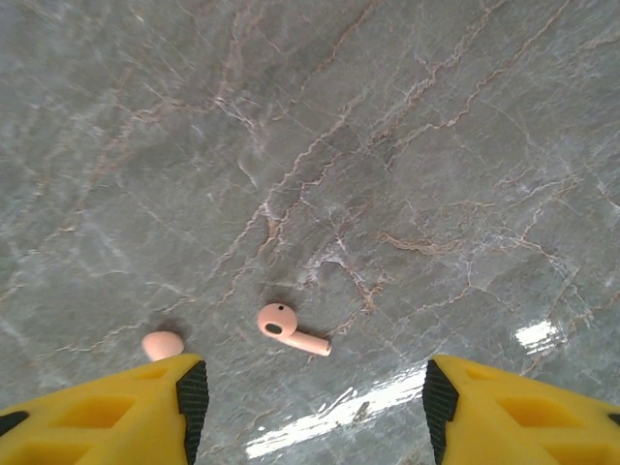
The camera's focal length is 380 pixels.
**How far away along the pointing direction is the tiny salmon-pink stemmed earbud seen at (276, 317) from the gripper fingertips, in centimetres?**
Around 4.7 cm.

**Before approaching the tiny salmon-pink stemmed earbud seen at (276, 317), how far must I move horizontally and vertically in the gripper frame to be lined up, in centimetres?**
Left: 1.5 cm, down: 2.1 cm.

